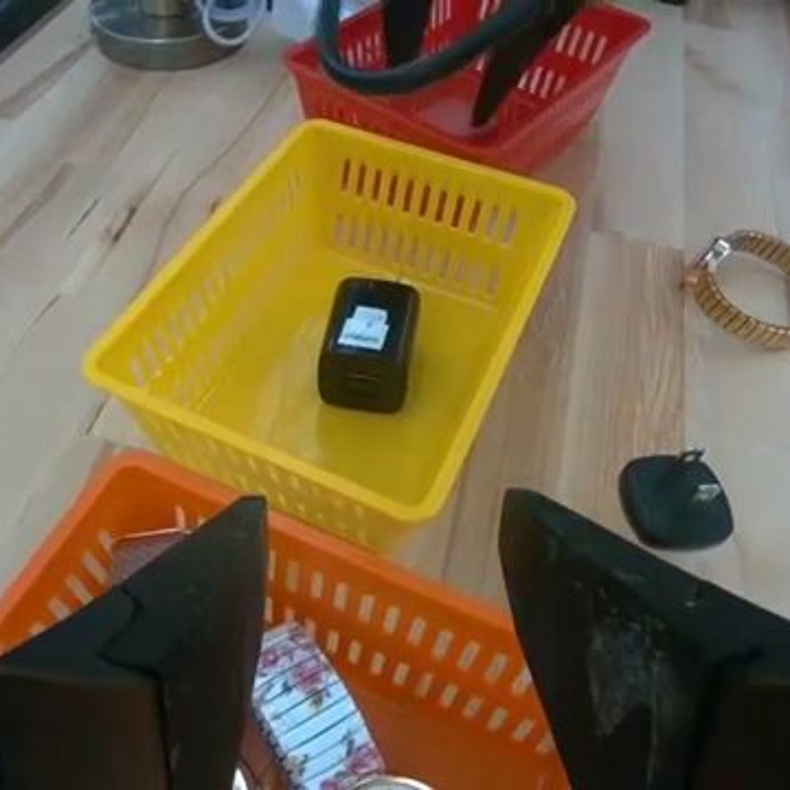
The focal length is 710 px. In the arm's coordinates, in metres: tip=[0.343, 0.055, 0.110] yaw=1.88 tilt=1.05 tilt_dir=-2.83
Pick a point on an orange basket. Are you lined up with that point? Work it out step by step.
Orange basket: pixel (345, 604)
Spot straight below the gripper: (365, 738)
Error right in the picture: about -0.005 m
Error up in the picture: about 0.023 m
Picture right, in the arm's axes = (cos(yaw), sin(yaw)) = (cos(1.88), sin(1.88)) = (-0.304, 0.953)
Picture up, in the arm's axes = (-sin(yaw), cos(yaw)) = (-0.953, -0.304)
Move = error right * picture right + error up * picture up = -0.005 * (-0.304, 0.953) + 0.023 * (-0.953, -0.304) = (-0.020, -0.012) m
New position = tip + move = (0.343, 0.055) + (-0.020, -0.012) = (0.323, 0.043) m
Distance to move = sqrt((-0.020)^2 + (-0.012)^2) = 0.023 m
Lined up (within 0.02 m)? 0.023 >= 0.02, so no
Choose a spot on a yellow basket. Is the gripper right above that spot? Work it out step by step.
Yellow basket: pixel (194, 330)
Spot straight below the gripper: (365, 738)
Error right in the picture: about -0.058 m
Error up in the picture: about 0.128 m
Picture right, in the arm's axes = (cos(yaw), sin(yaw)) = (cos(1.88), sin(1.88)) = (-0.304, 0.953)
Picture up, in the arm's axes = (-sin(yaw), cos(yaw)) = (-0.953, -0.304)
Move = error right * picture right + error up * picture up = -0.058 * (-0.304, 0.953) + 0.128 * (-0.953, -0.304) = (-0.104, -0.094) m
New position = tip + move = (0.343, 0.055) + (-0.104, -0.094) = (0.239, -0.039) m
Distance to move = sqrt((-0.104)^2 + (-0.094)^2) = 0.140 m
Lined up (within 0.02 m)? 0.140 >= 0.02, so no
